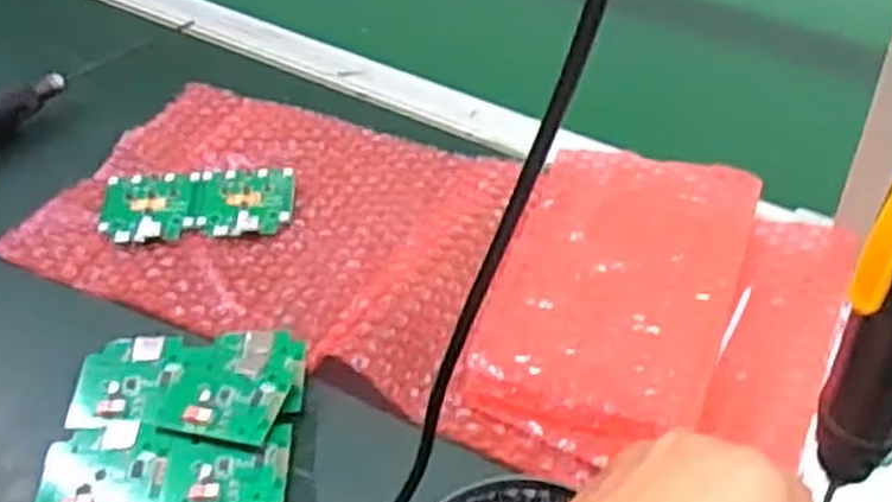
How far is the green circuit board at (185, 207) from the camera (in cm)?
58.6
